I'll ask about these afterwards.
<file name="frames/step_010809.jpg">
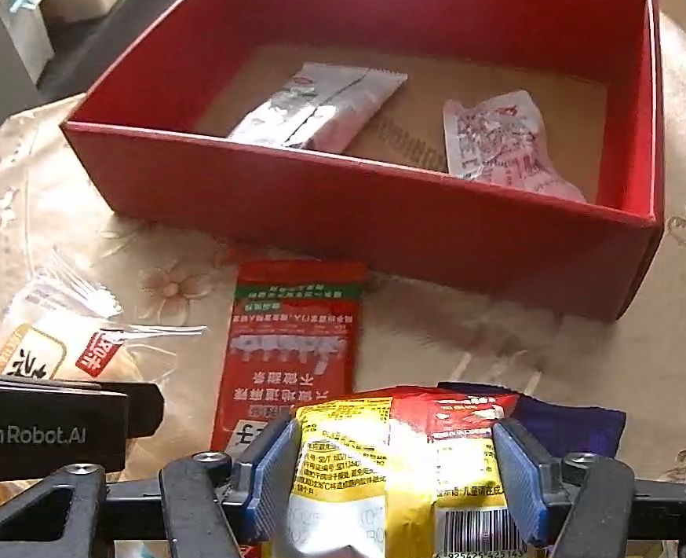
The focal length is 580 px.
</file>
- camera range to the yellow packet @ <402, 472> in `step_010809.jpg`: 0.12 m.
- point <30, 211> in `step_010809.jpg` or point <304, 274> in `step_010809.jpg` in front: Point <304, 274> in `step_010809.jpg`.
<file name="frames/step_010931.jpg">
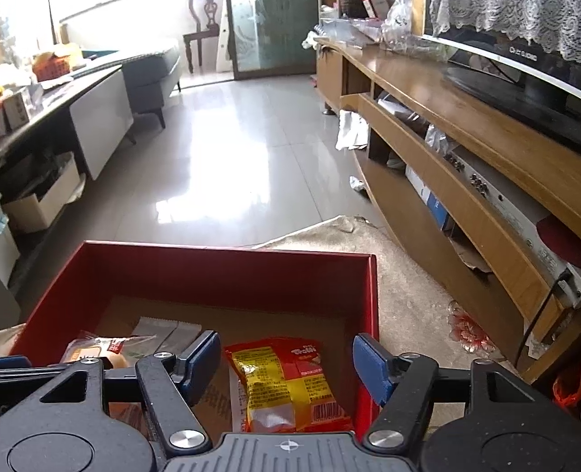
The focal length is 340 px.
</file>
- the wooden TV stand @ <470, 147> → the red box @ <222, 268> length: 0.30 m.
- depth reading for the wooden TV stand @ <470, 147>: 0.34 m.
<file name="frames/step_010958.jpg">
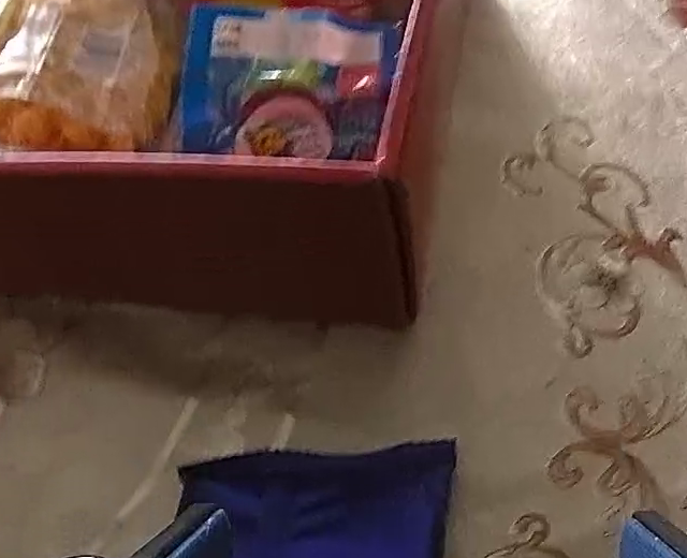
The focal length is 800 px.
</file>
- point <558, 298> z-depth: 0.22 m.
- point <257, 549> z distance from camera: 0.19 m.
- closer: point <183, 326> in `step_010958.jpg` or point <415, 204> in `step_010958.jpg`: Point <415, 204> in `step_010958.jpg`.
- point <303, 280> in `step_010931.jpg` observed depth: 0.27 m.
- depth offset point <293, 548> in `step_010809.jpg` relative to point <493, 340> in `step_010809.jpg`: -0.12 m.
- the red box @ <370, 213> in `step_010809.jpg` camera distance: 0.23 m.
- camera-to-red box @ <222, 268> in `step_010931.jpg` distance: 0.27 m.
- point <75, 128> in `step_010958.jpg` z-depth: 0.24 m.
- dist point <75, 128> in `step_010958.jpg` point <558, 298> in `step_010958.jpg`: 0.16 m.
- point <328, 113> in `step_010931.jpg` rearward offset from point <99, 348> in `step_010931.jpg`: 1.33 m.
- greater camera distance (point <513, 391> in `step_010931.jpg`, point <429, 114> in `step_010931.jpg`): Point <429, 114> in `step_010931.jpg`.
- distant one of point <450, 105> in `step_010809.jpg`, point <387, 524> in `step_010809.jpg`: Point <450, 105> in `step_010809.jpg`.
